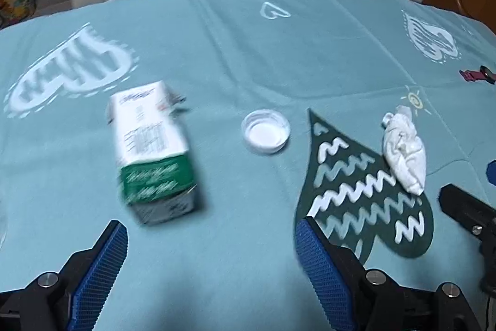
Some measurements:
A gripper closing on the white lid @ (x=266, y=132) needs an opening of about 4 cm.
Looking at the white lid @ (x=266, y=132) and the blue tablecloth @ (x=258, y=56), the camera sits closer to the white lid.
Measured from the camera, the crumpled white tissue @ (x=406, y=150) is 21 cm away.
